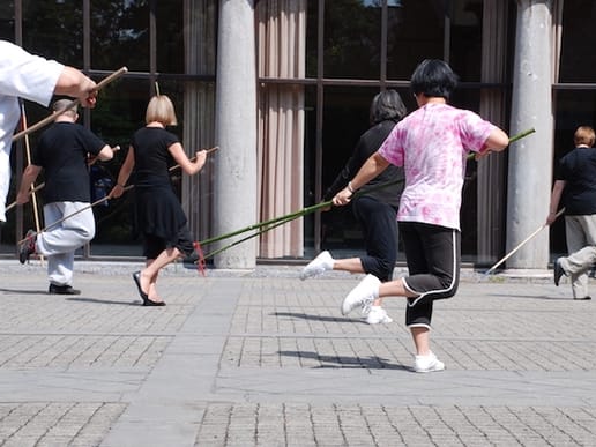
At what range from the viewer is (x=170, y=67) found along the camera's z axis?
13278 mm

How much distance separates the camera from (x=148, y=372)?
583 centimetres

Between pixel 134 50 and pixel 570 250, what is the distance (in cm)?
611

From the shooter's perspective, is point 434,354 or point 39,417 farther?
point 434,354

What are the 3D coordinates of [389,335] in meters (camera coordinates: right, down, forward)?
(0.69, 0.85, 7.63)

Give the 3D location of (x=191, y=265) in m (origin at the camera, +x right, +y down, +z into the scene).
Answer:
(-1.40, 0.54, 13.24)

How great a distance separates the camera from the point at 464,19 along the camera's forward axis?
1344cm

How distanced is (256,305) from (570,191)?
3814 mm

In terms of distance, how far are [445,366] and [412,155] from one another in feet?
4.36

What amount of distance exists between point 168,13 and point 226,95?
1.51 meters

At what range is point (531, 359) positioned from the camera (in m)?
6.60

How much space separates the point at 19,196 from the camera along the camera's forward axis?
9.77 metres

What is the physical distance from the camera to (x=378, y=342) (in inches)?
286

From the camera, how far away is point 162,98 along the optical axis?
365 inches

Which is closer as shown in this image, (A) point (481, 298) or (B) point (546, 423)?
(B) point (546, 423)

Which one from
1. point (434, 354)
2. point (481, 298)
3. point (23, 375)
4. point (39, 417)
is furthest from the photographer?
point (481, 298)

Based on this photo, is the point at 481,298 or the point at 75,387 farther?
the point at 481,298

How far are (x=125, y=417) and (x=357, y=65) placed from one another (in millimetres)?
9341

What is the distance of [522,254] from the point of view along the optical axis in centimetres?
1302

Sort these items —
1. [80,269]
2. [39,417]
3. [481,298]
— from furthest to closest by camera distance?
1. [80,269]
2. [481,298]
3. [39,417]

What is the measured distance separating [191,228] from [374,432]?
9.18 m

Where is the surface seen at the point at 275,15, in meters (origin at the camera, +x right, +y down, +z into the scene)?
(-0.29, -2.72, 13.22)

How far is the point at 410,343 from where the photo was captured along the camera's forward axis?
7210 mm
